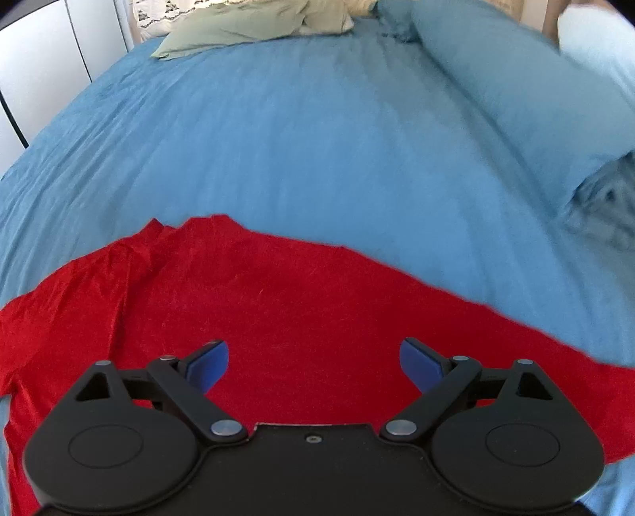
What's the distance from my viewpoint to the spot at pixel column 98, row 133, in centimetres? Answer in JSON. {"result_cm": 45.1}
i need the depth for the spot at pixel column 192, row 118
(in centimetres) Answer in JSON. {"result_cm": 43.6}
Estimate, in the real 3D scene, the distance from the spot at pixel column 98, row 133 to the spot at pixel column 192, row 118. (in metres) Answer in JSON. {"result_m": 0.255}
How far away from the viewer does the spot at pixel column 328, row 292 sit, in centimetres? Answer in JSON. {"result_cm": 24.8}
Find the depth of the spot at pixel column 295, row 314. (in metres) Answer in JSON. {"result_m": 0.239}
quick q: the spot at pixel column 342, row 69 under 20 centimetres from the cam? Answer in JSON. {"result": false}
